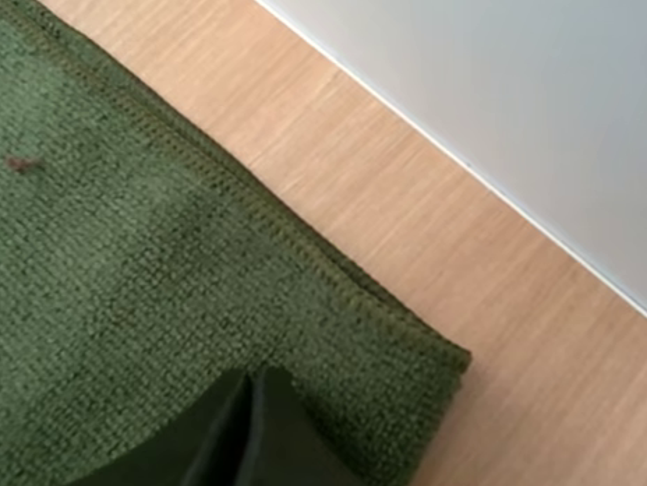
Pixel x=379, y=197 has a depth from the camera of 141 mm.
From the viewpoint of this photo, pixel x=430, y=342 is 125 mm away.
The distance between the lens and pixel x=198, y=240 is 131 mm.
